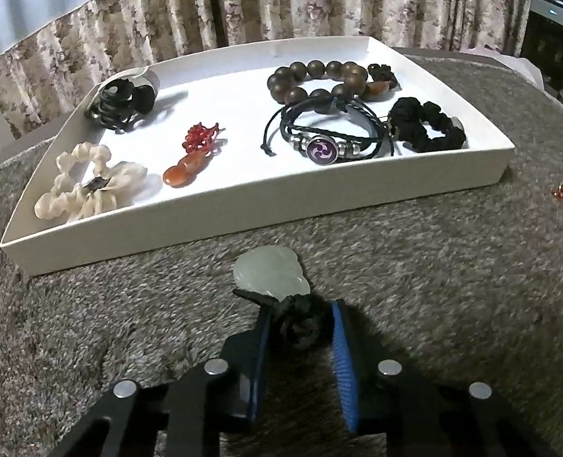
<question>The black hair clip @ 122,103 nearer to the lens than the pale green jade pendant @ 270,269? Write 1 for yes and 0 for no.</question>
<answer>0</answer>
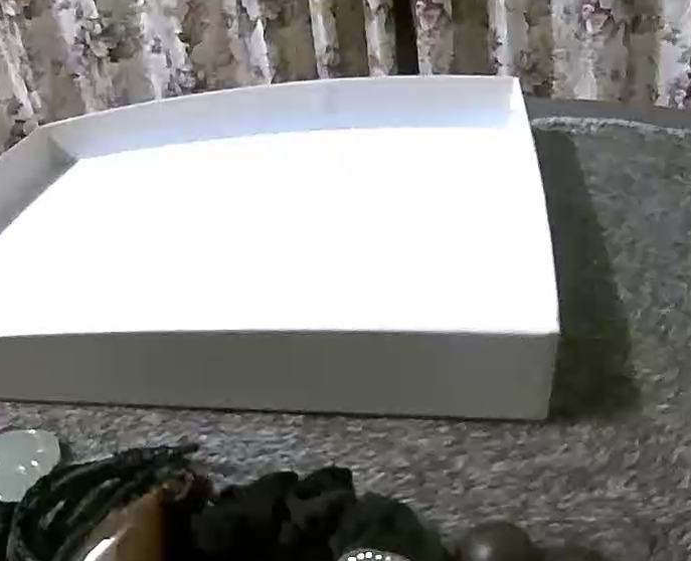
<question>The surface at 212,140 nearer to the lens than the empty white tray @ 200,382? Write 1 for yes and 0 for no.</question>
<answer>0</answer>
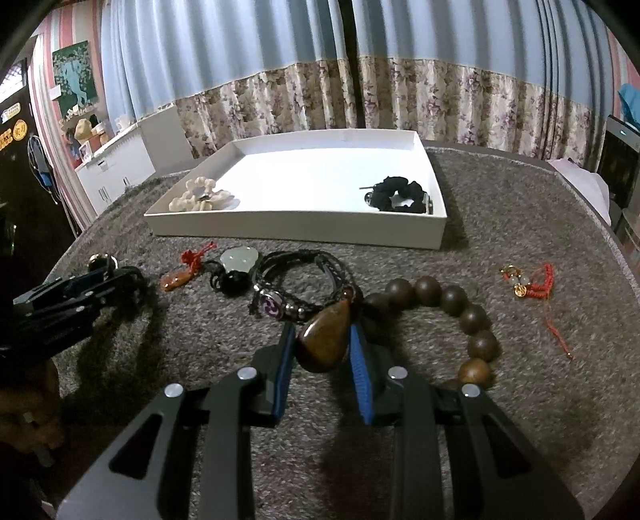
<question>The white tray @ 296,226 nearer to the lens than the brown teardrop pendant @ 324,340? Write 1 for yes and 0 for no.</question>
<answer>0</answer>
